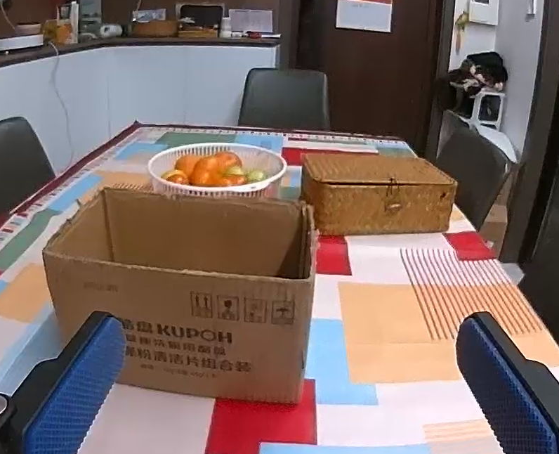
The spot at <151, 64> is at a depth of 204 centimetres.
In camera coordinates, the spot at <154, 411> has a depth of 37 centimetres.
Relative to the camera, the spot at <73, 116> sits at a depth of 175 centimetres.
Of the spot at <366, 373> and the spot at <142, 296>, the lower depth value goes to the spot at <142, 296>.
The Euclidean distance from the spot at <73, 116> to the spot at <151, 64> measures 52 centimetres.
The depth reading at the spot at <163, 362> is 37 centimetres.
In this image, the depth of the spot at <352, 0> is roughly 227 centimetres.
